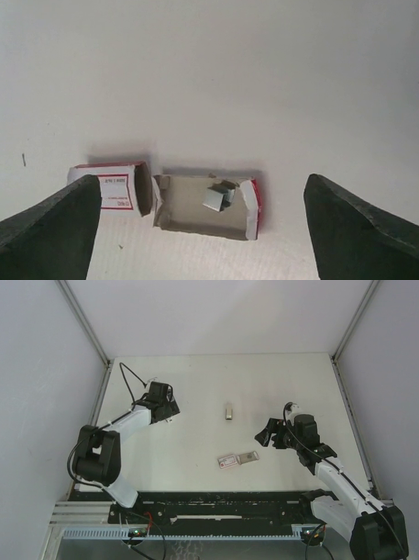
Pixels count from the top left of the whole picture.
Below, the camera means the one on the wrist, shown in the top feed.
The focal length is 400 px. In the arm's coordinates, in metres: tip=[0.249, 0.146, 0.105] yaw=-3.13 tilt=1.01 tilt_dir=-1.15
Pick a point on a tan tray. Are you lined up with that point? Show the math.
Tan tray: at (191, 214)
Spot straight below the gripper: (292, 166)
Gap right in the image: about -0.070 m
Gap up in the image: about -0.035 m
Image right, in the arm's axes = (cos(yaw), sin(yaw)) = (cos(-3.13), sin(-3.13)) = (-1.000, -0.012)
Image up, in the arm's axes = (-sin(yaw), cos(yaw)) = (0.012, -1.000)
Move = gap right * image right + gap up * image up = -0.070 * (-1.000, -0.012) + (-0.035) * (0.012, -1.000) = (0.070, 0.036) m
New position = tip + move = (0.249, 0.146) + (0.070, 0.036) = (0.319, 0.182) m
Distance to move = sqrt(0.070^2 + 0.036^2) = 0.079 m
Lined up (within 0.02 m)? 0.079 >= 0.02, so no
